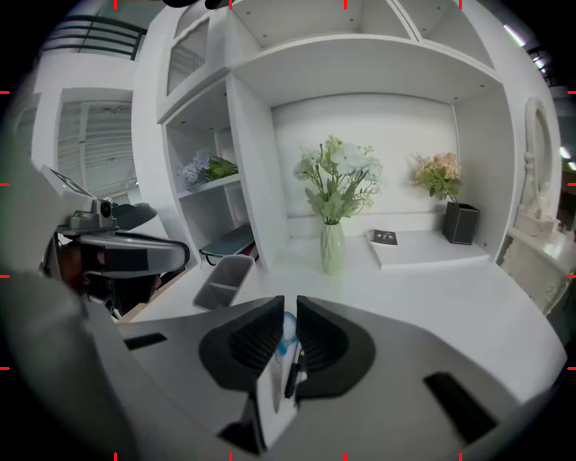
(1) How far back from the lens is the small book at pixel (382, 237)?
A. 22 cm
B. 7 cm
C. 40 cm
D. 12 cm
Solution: C
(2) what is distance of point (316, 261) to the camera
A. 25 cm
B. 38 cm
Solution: B
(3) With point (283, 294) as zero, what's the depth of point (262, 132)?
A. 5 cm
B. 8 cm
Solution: A
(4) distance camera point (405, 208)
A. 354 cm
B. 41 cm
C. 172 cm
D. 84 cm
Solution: B
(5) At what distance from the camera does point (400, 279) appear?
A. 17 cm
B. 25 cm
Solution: B
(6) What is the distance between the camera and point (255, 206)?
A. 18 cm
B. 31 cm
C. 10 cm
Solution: B
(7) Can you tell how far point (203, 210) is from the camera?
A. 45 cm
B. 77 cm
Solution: A
